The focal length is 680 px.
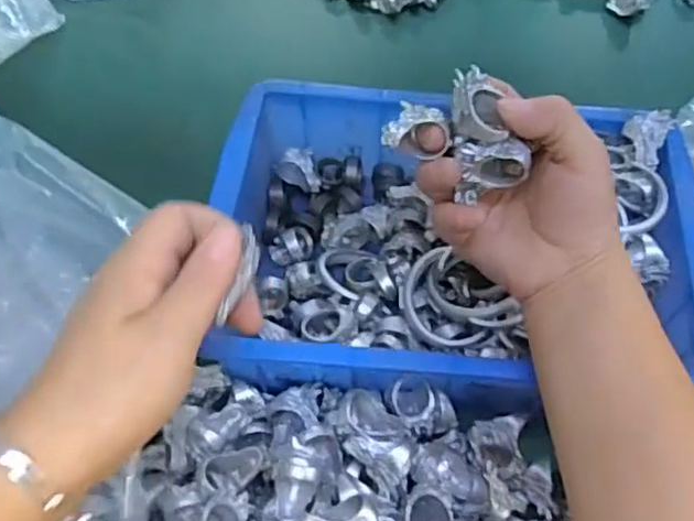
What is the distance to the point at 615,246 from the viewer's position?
13.08 inches

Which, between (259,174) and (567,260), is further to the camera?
(259,174)

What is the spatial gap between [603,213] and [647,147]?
0.497 ft

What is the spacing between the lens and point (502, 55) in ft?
2.054

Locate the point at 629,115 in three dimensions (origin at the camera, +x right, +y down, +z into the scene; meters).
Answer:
(0.191, -0.098, 0.451)

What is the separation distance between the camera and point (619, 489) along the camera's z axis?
278 millimetres

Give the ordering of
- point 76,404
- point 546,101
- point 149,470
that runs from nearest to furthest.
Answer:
point 76,404
point 546,101
point 149,470

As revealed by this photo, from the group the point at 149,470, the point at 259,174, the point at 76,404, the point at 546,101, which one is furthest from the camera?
the point at 259,174

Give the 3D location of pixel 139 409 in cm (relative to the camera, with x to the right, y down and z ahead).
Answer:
(-7.4, 5.3, 24.7)

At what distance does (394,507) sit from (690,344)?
194 mm

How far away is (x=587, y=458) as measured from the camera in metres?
0.297

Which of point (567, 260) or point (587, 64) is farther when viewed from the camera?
point (587, 64)

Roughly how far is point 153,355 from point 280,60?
17.35 inches

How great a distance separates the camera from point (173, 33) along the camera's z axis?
0.638 meters

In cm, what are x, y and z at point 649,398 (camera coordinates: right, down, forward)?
(13.4, 6.1, 29.1)

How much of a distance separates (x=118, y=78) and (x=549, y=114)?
41.9 centimetres

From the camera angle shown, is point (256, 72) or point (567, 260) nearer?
point (567, 260)

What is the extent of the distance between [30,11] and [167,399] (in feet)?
1.556

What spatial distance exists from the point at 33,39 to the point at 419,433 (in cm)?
45.6

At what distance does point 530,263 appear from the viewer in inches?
13.24

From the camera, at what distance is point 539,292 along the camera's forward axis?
0.336 meters

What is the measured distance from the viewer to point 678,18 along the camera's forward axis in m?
0.639

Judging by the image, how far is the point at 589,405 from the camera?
299 millimetres
